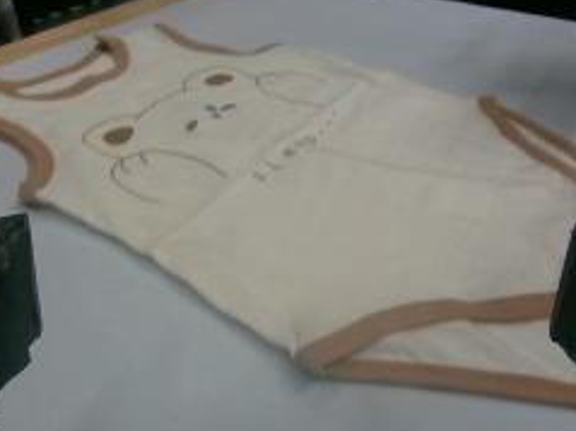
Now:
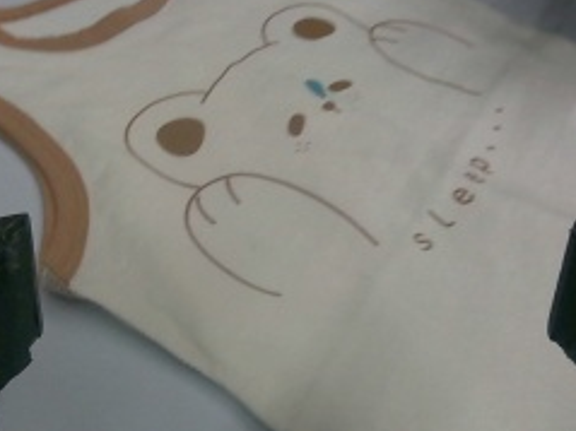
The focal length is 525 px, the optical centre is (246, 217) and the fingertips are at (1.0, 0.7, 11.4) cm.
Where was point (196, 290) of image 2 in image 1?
[110, 199]
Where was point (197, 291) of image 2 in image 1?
[111, 200]
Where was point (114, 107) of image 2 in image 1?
[79, 124]
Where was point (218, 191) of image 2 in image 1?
[135, 158]
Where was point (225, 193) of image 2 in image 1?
[139, 159]
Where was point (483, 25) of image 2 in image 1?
[336, 70]
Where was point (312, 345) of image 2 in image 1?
[174, 221]
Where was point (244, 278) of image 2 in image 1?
[140, 194]
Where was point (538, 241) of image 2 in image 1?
[335, 172]
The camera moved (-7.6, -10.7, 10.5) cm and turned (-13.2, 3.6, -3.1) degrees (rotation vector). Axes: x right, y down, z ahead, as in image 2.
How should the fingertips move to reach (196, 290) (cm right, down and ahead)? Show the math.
In image 1: (110, 199)
Lens distortion: small
Without the rotation = (110, 199) rotated by (13.2, -3.6, 3.1) degrees = (73, 64)
Shift in y = 64 - 290 = -226 px
Pixels from centre = 64 - 217 = -153 px
Depth = (focal length × move down - pixels from centre × move ahead) / shift = (525 × (-10.7) - (-153) × 10.5) / (-226) = (-5617.5 - (-1606.5)) / (-226) = -4011 / (-226) = 17.7 cm
Right of the camera = (x - centre x) × depth / focal length = (196 - 246) × 17.7 / 525 = -1.7 cm
Down from the camera = (y - centre y) × depth / focal length = (290 - 217) × 17.7 / 525 = 2.5 cm
Offset = (right, down, depth) - fingertips = (-1.7, 2.5, 17.7) - (1.0, 0.7, 11.4) = (-2.7, 1.8, 6.3) cm
Between the fingers? no
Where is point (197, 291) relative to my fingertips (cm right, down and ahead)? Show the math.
In image 1: (111, 200)
Lens distortion: small
Without the rotation = (111, 200) rotated by (13.2, -3.6, 3.1) degrees = (74, 66)
Shift in y = 66 - 291 = -225 px
Pixels from centre = 66 - 217 = -151 px
Depth = (focal length × move down - pixels from centre × move ahead) / shift = (525 × (-10.7) - (-151) × 10.5) / (-225) = (-5617.5 - (-1585.5)) / (-225) = -4032 / (-225) = 17.9 cm
Right of the camera = (x - centre x) × depth / focal length = (197 - 246) × 17.9 / 525 = -1.7 cm
Down from the camera = (y - centre y) × depth / focal length = (291 - 217) × 17.9 / 525 = 2.5 cm
Offset = (right, down, depth) - fingertips = (-1.7, 2.5, 17.9) - (1.0, 0.7, 11.4) = (-2.7, 1.8, 6.5) cm
Between the fingers? no
